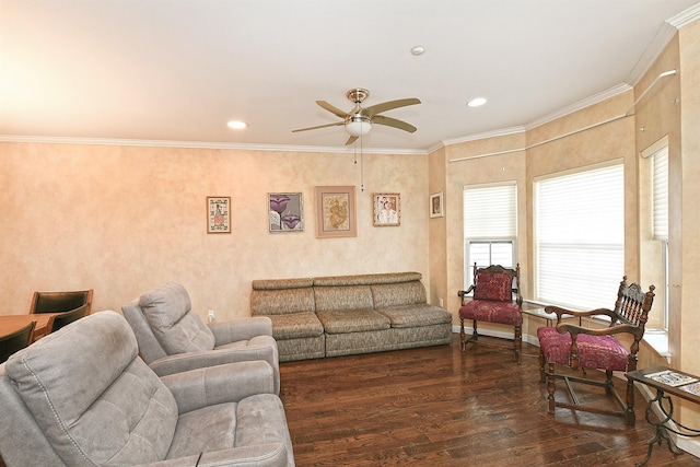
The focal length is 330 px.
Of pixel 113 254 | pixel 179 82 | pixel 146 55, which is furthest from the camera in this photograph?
pixel 113 254

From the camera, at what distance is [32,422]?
3.63ft

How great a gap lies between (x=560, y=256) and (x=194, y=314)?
3901 mm

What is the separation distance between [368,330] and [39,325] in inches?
120

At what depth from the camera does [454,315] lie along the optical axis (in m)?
4.59

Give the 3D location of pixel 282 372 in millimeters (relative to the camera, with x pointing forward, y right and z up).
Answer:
(3461, -716, -1478)

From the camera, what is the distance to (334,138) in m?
4.26

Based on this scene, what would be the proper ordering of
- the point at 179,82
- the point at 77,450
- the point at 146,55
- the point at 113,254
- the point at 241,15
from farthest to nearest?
the point at 113,254 > the point at 179,82 > the point at 146,55 > the point at 241,15 > the point at 77,450

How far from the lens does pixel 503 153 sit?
13.8ft

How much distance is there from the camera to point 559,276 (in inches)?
148

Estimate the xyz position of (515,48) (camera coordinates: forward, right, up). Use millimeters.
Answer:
(2305, 1174, 1310)

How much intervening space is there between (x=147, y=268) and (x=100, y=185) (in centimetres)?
117

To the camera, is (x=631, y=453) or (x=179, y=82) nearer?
(x=631, y=453)

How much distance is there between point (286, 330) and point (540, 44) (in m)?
3.46

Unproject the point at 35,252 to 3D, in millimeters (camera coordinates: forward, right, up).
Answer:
(3918, -3787, -224)

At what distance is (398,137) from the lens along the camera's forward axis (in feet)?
14.1

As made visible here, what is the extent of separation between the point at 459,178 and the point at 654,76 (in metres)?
2.22

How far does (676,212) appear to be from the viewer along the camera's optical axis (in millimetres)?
2162

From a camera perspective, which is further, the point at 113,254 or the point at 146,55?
the point at 113,254

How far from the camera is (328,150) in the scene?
4.72m

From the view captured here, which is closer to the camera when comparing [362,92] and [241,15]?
[241,15]

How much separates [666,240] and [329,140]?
11.7ft

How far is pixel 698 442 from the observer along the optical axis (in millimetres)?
2053
